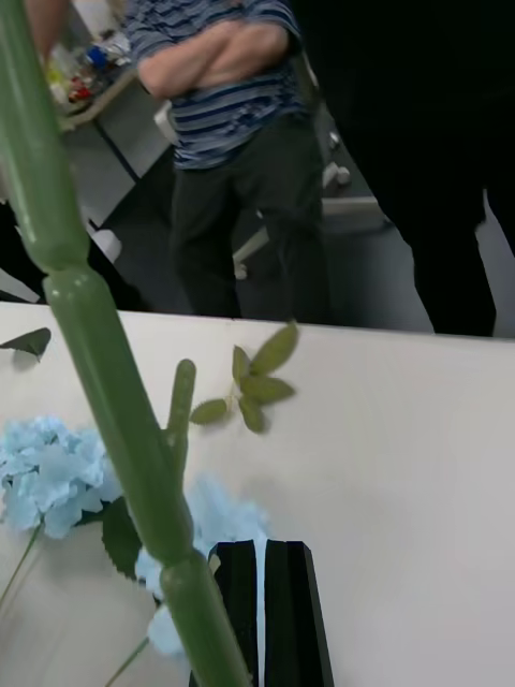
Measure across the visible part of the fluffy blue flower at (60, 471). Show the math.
Actual size ~ 13.1 cm
Opposite edges: (60, 421), (60, 538)
Size in the image = 538 - 421 = 117 px
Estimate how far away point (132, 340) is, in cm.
63.0
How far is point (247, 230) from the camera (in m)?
1.993
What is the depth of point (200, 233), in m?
1.292
